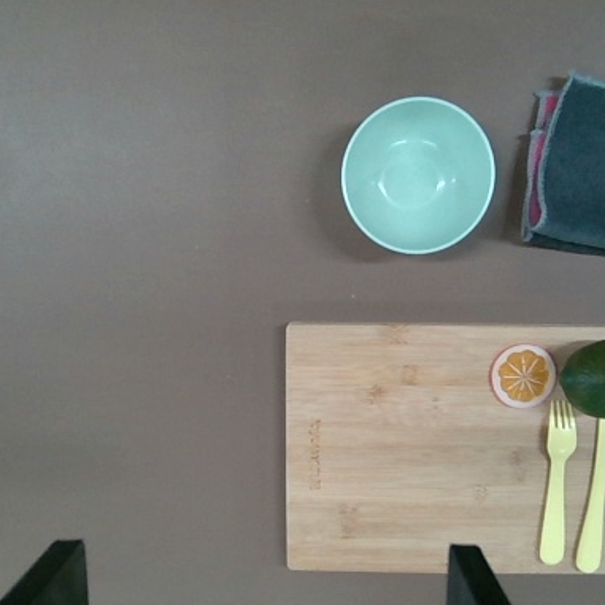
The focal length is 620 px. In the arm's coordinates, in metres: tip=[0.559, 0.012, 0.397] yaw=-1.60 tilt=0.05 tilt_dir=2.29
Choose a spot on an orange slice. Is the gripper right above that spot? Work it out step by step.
Orange slice: at (523, 373)
Spot straight below the gripper: (313, 337)
Gap right in the picture: about 0.185 m
Gap up in the picture: about -0.033 m
Picture right, in the arm's axes = (cos(yaw), sin(yaw)) = (cos(-1.60), sin(-1.60)) = (-0.029, -1.000)
Picture up, in the arm's axes = (-sin(yaw), cos(yaw)) = (1.000, -0.029)
Move = gap right * picture right + gap up * picture up = 0.185 * (-0.029, -1.000) + (-0.033) * (1.000, -0.029) = (-0.038, -0.184) m
Goal = tip + move = (0.559, 0.012) + (-0.038, -0.184) = (0.521, -0.172) m
Distance to move = sqrt((-0.038)^2 + (-0.184)^2) = 0.188 m
Lined up (within 0.02 m)? 0.188 >= 0.02, so no
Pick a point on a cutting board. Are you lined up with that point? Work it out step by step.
Cutting board: at (410, 464)
Spot straight below the gripper: (313, 337)
Gap right in the picture: about 0.088 m
Gap up in the picture: about -0.119 m
Picture right, in the arm's axes = (cos(yaw), sin(yaw)) = (cos(-1.60), sin(-1.60)) = (-0.029, -1.000)
Picture up, in the arm's axes = (-sin(yaw), cos(yaw)) = (1.000, -0.029)
Move = gap right * picture right + gap up * picture up = 0.088 * (-0.029, -1.000) + (-0.119) * (1.000, -0.029) = (-0.122, -0.085) m
Goal = tip + move = (0.559, 0.012) + (-0.122, -0.085) = (0.437, -0.073) m
Distance to move = sqrt((-0.122)^2 + (-0.085)^2) = 0.149 m
Lined up (within 0.02 m)? 0.149 >= 0.02, so no
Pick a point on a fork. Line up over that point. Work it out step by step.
Fork: at (561, 437)
Spot straight below the gripper: (313, 337)
Gap right in the picture: about 0.221 m
Gap up in the picture: about -0.090 m
Picture right, in the arm's axes = (cos(yaw), sin(yaw)) = (cos(-1.60), sin(-1.60)) = (-0.029, -1.000)
Picture up, in the arm's axes = (-sin(yaw), cos(yaw)) = (1.000, -0.029)
Move = gap right * picture right + gap up * picture up = 0.221 * (-0.029, -1.000) + (-0.090) * (1.000, -0.029) = (-0.096, -0.218) m
Goal = tip + move = (0.559, 0.012) + (-0.096, -0.218) = (0.463, -0.206) m
Distance to move = sqrt((-0.096)^2 + (-0.218)^2) = 0.238 m
Lined up before moving (within 0.02 m)? 0.238 >= 0.02, so no
